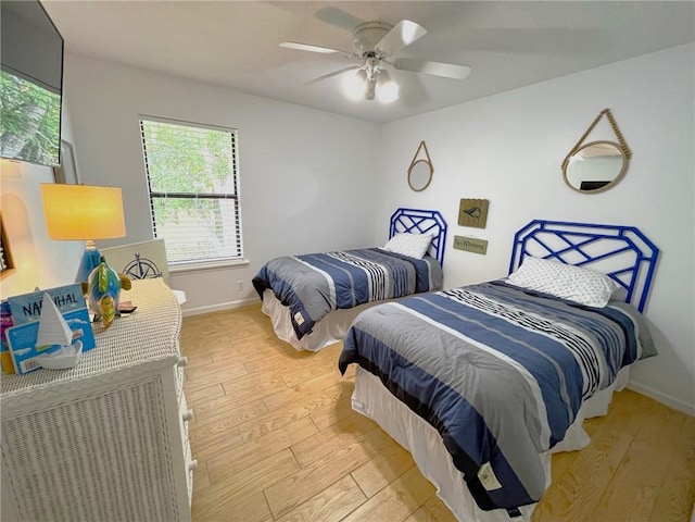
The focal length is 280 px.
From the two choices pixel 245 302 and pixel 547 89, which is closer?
pixel 547 89

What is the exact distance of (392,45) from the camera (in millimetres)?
1481

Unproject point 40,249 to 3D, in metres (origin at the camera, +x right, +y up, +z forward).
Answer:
(-1.46, 0.05, 1.32)

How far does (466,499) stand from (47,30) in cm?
261

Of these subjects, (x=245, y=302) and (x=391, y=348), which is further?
(x=245, y=302)

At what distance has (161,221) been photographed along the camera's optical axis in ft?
9.55

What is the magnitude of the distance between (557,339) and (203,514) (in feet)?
6.32

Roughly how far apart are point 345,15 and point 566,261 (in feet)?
8.37

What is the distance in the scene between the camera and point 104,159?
2.52 meters

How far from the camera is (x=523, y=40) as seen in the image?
1836 millimetres

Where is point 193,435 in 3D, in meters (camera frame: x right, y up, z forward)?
(-0.90, -1.03, 1.64)

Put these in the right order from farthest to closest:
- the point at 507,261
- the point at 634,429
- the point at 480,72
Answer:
1. the point at 507,261
2. the point at 480,72
3. the point at 634,429

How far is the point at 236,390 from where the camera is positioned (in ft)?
6.63

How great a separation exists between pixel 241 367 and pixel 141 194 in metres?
1.94

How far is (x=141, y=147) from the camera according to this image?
2.65 meters

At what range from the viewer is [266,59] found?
7.24 feet

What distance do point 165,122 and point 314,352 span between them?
264 cm

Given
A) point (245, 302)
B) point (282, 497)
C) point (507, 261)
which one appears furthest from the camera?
point (245, 302)

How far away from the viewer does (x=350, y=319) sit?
2826 mm

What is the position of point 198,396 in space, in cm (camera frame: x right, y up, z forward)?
(-104, -95, 195)

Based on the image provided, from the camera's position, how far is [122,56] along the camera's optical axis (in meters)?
2.26

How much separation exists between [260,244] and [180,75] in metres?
1.80

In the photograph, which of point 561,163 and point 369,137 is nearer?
point 561,163
